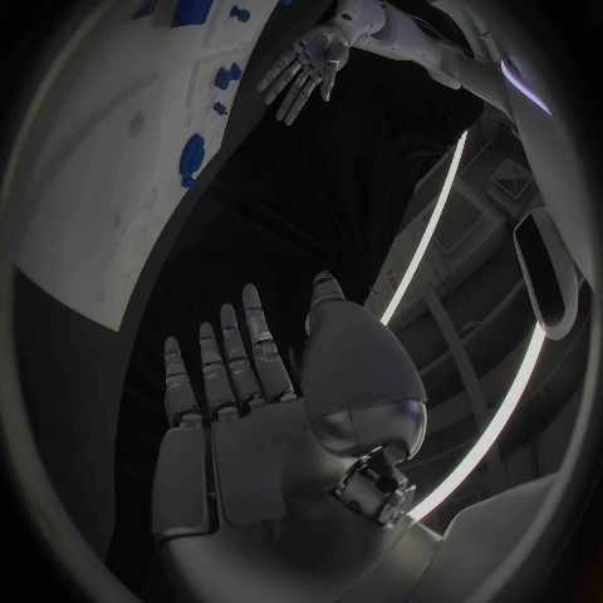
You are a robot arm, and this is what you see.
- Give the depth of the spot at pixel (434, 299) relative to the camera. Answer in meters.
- 1.730 m.
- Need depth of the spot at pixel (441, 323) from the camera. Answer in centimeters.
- 153.7 cm.
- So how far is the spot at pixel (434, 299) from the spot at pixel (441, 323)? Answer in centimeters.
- 29.9 cm.
